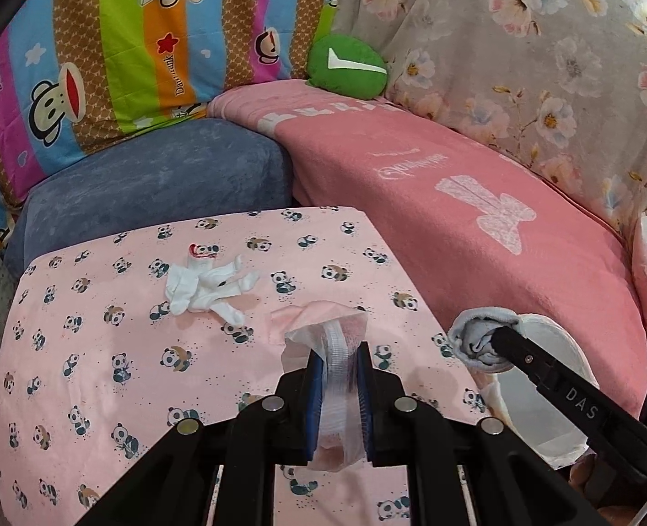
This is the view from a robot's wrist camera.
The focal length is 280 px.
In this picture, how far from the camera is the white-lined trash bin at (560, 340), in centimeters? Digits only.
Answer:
33.6
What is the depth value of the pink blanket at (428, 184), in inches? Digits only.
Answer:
20.4
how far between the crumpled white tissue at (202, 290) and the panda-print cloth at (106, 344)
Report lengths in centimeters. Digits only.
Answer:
14.5
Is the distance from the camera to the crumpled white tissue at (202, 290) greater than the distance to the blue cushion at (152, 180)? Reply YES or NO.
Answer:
NO
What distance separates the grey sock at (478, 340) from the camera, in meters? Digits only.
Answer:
0.175
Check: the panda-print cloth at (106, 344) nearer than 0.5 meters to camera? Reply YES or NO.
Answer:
YES
